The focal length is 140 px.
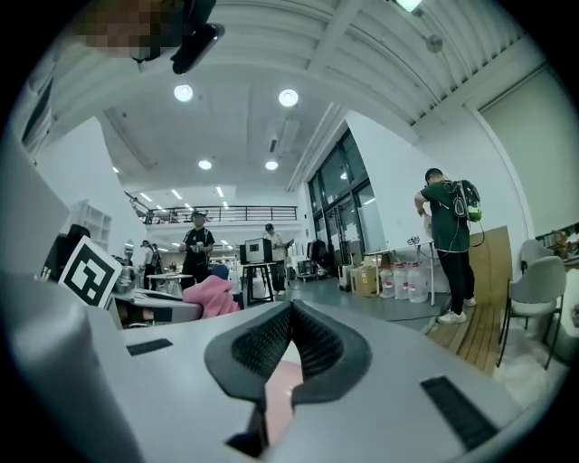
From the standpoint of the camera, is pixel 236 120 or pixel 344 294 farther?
pixel 236 120

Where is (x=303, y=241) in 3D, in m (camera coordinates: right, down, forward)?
(0.407, 0.284, 5.525)

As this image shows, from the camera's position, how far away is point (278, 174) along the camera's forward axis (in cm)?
552.3

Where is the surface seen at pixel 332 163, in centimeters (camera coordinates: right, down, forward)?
(130.1, -239.6, 420.0)

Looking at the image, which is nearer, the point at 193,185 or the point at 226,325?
the point at 226,325

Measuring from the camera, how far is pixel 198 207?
4.896m

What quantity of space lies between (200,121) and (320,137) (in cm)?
353.4

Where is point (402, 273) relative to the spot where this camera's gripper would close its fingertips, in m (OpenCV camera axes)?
(1.507, 0.481, 1.470)

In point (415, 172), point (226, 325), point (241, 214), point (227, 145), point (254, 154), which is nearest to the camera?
point (226, 325)

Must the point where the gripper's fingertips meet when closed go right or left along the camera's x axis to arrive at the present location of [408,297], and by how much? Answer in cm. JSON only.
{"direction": "right", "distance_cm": 154.5}

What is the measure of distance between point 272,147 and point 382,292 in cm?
487.7

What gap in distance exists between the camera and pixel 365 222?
123.70 inches

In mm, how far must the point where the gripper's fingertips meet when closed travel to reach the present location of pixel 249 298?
2548

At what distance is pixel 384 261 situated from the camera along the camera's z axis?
6.829 feet

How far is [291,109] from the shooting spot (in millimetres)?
2932

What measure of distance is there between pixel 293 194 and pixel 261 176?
1.631m

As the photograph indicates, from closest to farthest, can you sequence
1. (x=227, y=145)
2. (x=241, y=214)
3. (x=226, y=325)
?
(x=226, y=325)
(x=227, y=145)
(x=241, y=214)

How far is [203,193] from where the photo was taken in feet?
16.791

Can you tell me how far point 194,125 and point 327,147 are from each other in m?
4.063

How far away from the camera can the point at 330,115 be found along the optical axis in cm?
294.2

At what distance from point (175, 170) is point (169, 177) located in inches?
20.64

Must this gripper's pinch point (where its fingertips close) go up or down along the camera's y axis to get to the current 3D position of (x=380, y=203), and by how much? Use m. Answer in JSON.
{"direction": "up", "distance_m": 0.668}

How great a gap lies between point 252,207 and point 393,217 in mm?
4920

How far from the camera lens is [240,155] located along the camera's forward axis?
4.244 meters

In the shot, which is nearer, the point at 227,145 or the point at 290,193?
the point at 227,145

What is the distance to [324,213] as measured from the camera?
15.532ft

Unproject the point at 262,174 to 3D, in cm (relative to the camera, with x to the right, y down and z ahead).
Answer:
(-128.5, -251.7, 543.0)
